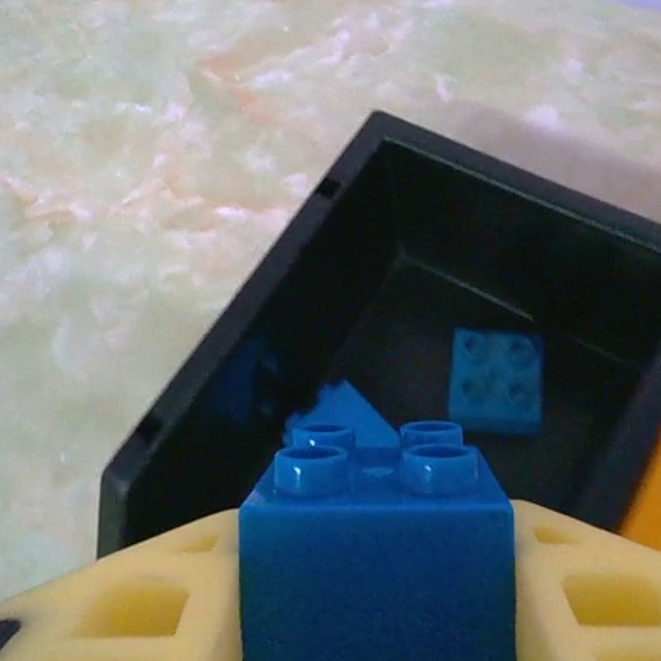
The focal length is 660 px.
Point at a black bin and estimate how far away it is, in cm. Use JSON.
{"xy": [241, 365], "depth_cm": 19.8}
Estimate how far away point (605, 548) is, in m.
0.07
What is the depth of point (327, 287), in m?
0.23
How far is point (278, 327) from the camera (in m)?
0.21
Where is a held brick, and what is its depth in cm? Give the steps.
Pixel: (375, 543)
Edges: (239, 554), (512, 554)
Apparent size = 512 - 239 = 273 px
Actual size ≈ 2.8 cm
Depth = focal length · actual size / apparent size = 660 · 2.8 / 273 = 6.8 cm
